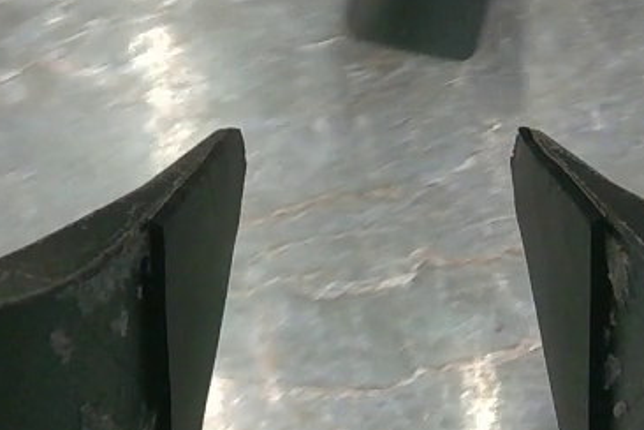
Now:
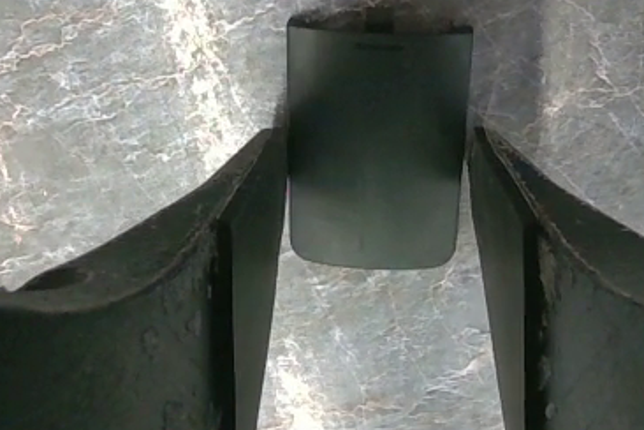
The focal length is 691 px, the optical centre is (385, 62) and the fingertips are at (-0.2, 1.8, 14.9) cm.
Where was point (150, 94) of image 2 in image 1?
out of view
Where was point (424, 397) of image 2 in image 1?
[424, 189]
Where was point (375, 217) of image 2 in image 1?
[422, 12]
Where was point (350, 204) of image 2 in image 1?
out of view
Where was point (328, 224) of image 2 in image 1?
[381, 13]
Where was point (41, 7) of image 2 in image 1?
out of view
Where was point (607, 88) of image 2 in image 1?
out of view
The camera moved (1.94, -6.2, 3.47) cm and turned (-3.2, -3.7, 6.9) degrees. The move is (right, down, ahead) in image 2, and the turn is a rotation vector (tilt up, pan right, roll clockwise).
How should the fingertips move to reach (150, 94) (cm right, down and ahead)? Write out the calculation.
Same point in image 1: out of view, so can't triangulate
Depth ≈ 15.1 cm
Right of the camera = (x − centre x) × depth / focal length = (150 − 385) × 15.1 / 691 = -5.1 cm
Down from the camera = (y − centre y) × depth / focal length = (94 − 62) × 15.1 / 691 = 0.7 cm
Offset = (right, down, depth) − fingertips = (-5.1, 0.7, 15.1) − (-0.2, 1.8, 14.9) = (-4.9, -1.1, 0.2) cm
Is that point where the fingertips would close? maybe
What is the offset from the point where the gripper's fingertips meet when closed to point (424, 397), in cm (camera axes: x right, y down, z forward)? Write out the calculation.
Same point in image 1: (424, 189)
Lens distortion: small
Without the rotation = (424, 189) rotated by (3.2, 3.7, -6.9) degrees = (481, 142)
Disparity in y = 142 − 397 = -255 px
Pixels from centre = 142 − 62 = 80 px
Depth = (focal length × move down − pixels from centre × move ahead) / disparity = (691 × (-6.2) − 80 × 3.47) / (-255) = (-4284.2 − 277.6) / (-255) = -4561.8 / (-255) = 17.9 cm
Right of the camera = (x − centre x) × depth / focal length = (424 − 385) × 17.9 / 691 = 1.0 cm
Down from the camera = (y − centre y) × depth / focal length = (397 − 62) × 17.9 / 691 = 8.7 cm
Offset = (right, down, depth) − fingertips = (1.0, 8.7, 17.9) − (-0.2, 1.8, 14.9) = (1.2, 6.9, 3.0) cm
Is that point where the fingertips would close? no
